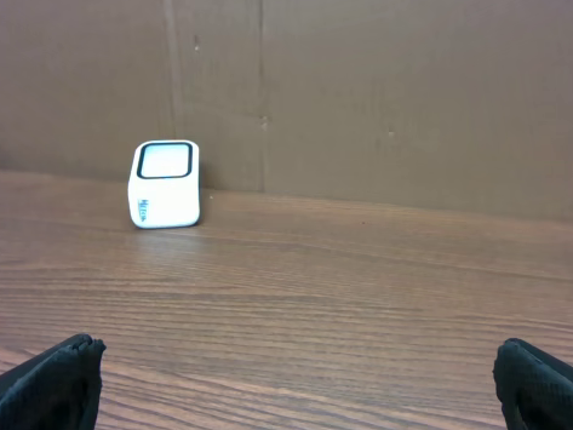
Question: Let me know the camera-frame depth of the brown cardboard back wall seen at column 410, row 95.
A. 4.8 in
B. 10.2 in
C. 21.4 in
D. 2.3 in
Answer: C. 21.4 in

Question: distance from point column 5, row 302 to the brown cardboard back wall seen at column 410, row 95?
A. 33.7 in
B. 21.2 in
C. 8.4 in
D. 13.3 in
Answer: B. 21.2 in

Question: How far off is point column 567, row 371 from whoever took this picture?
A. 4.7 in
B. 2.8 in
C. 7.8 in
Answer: B. 2.8 in

